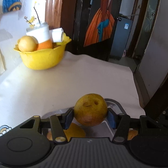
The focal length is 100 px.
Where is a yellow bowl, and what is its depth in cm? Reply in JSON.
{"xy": [41, 58], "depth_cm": 27.2}
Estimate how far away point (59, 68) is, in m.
0.356
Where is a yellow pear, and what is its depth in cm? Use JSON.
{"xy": [90, 109], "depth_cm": 13.3}
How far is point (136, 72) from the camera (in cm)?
156.1
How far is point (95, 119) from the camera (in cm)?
13.4
